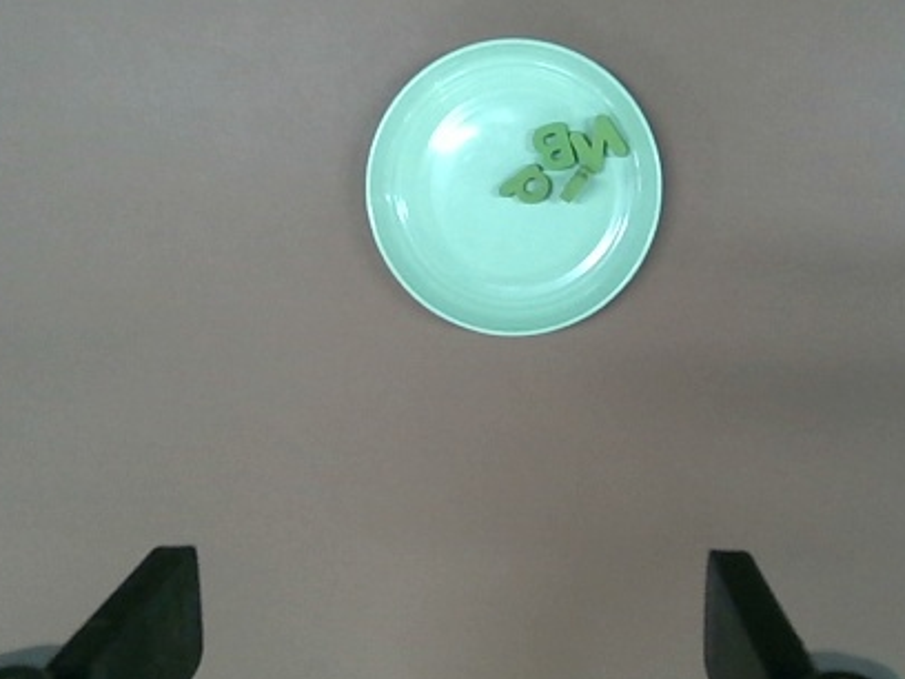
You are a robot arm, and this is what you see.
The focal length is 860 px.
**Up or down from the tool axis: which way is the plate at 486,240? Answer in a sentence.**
To aim directly at the plate at 486,240, the end effector must shift, in its own frame, up.

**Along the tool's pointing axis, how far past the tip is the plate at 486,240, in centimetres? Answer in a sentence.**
The gripper's remaining advance to be level with the plate at 486,240 is 44.7 cm.

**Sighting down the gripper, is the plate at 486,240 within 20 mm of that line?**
No

